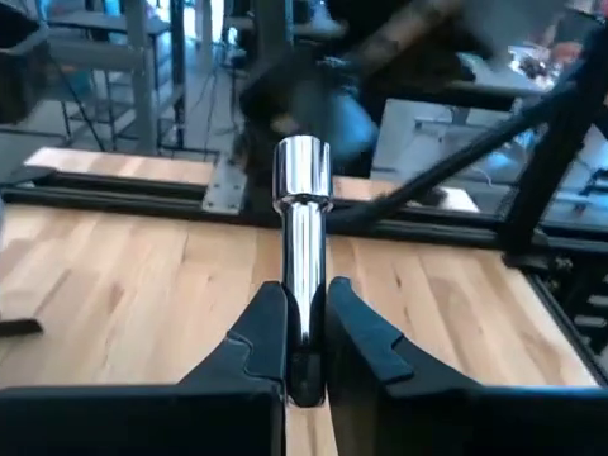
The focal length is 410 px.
ok so the point at (161, 174) and the point at (65, 316), which one is further away from the camera in this shot
the point at (161, 174)
What's the z-distance of the point at (0, 161) from the camera?
203 cm
I need to know: is the point at (170, 203) over 30 cm from the camera? True or false?
true
what is distance of the point at (502, 340) to the camera
47 cm
distance from camera to the point at (570, 378)?
43 cm
i need the depth for the point at (172, 252)
51 cm
Distance from the point at (172, 252) to the point at (161, 174)?
20 cm
Work out how far the point at (170, 203) is from the point at (0, 161).
204 cm
